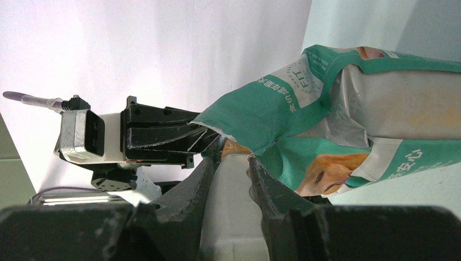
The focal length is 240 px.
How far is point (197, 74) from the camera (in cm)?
76.4
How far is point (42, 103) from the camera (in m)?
0.243
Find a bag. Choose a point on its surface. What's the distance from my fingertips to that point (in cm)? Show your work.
Where the fingertips would meet: at (231, 159), depth: about 14.9 cm
Bag: at (346, 120), depth: about 22.0 cm
Forward = object depth - fingertip depth = 22.0 - 14.9 = 7.1 cm
Right of the fingertips: about 10.8 cm
Down from the fingertips: about -2.7 cm
Distance = sqrt(forward^2 + right^2 + down^2) = sqrt(7.1^2 + 10.8^2 + (-2.7)^2) = 13.2 cm
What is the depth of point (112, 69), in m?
0.715
